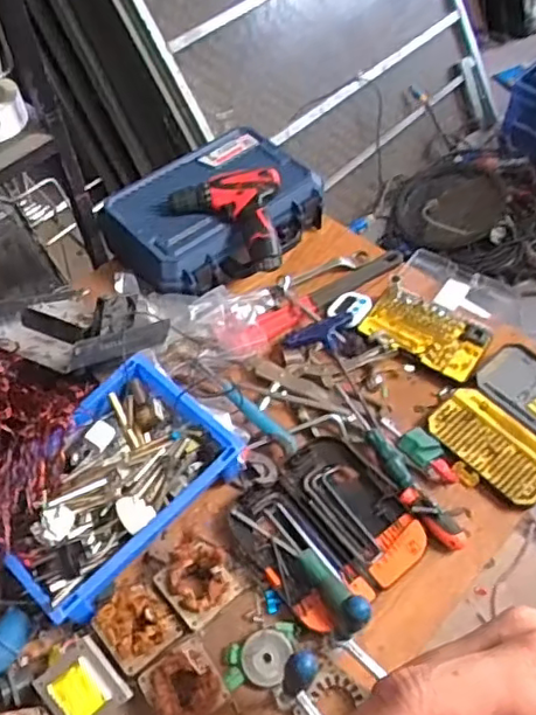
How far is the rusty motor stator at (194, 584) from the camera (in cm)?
84.0
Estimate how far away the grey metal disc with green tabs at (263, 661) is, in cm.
80.4
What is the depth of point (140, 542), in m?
0.84
